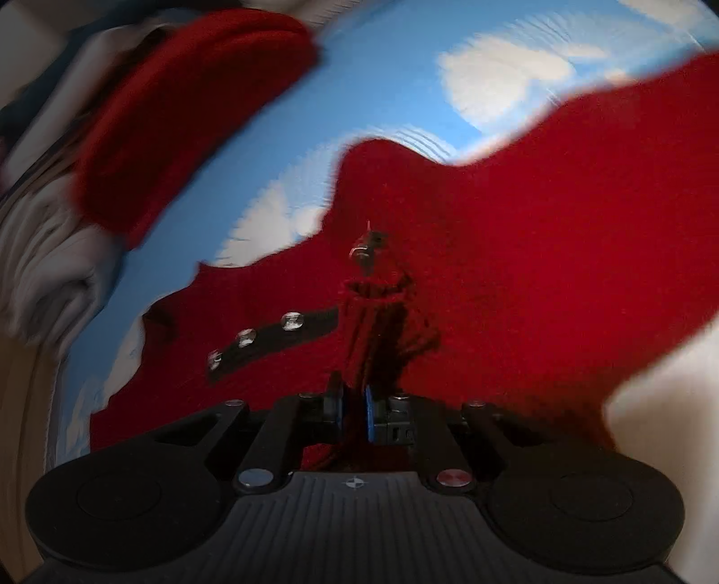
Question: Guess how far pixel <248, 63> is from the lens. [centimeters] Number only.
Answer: 45.0

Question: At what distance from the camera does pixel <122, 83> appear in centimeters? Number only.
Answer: 43.1

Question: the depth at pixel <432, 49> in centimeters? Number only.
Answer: 28.6

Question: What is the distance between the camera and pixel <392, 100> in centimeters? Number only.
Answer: 27.2

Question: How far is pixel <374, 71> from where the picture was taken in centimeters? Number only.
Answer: 33.0

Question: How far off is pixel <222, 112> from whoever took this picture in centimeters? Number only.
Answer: 50.7

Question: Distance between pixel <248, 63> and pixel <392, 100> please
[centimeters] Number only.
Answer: 36.1

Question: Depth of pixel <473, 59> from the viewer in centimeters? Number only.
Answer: 23.7

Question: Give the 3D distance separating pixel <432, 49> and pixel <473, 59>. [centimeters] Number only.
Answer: 7.6

